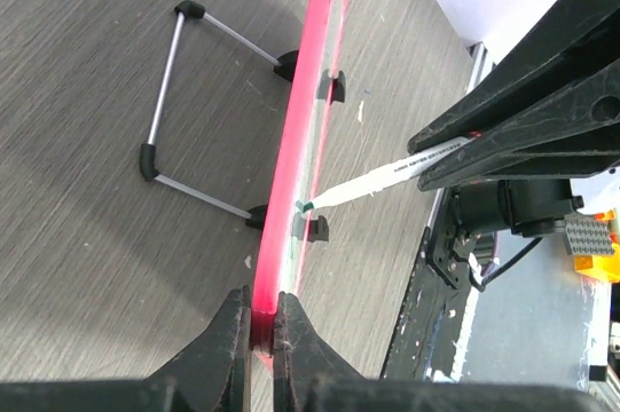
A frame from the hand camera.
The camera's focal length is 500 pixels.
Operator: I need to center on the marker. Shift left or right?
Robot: I'm going with right.
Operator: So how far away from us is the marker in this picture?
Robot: The depth is 0.219 m.
